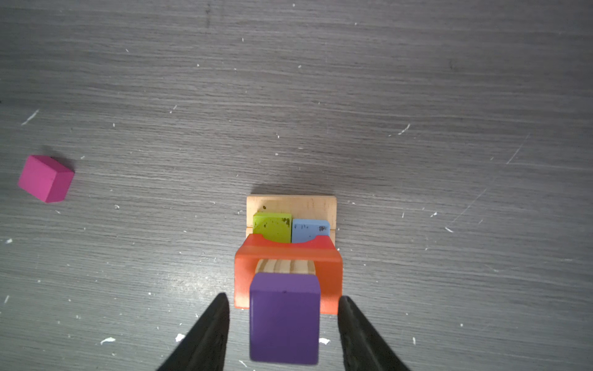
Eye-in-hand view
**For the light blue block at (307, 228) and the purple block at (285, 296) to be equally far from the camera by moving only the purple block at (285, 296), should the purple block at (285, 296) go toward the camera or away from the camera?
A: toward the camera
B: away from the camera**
B

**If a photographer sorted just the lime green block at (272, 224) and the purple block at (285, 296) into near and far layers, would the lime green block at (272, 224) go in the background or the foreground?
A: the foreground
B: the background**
B

